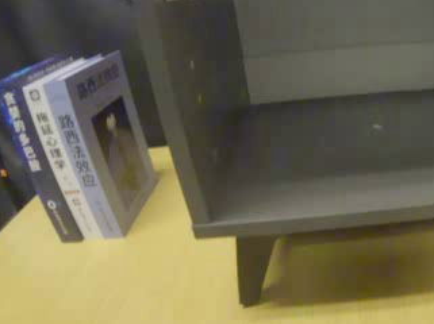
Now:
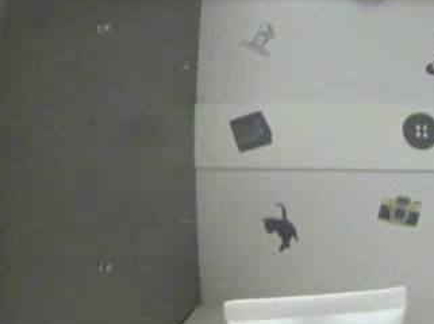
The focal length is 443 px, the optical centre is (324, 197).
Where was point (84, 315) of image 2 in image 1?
out of view
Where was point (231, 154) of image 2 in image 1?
out of view
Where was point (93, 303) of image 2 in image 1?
out of view
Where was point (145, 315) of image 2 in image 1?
out of view
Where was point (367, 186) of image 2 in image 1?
out of view
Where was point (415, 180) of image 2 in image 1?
out of view
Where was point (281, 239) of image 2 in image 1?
out of view
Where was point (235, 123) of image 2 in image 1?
out of view
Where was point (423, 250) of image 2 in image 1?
out of view
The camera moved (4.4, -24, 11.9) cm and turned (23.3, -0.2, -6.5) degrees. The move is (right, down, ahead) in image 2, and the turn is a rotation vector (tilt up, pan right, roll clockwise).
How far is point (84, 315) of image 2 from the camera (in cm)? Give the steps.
Match in image 1: out of view, so can't triangulate
Depth by eye ≈ 22.8 cm
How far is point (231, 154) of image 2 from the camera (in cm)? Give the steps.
Match in image 1: out of view, so can't triangulate
Depth by eye ≈ 46.2 cm
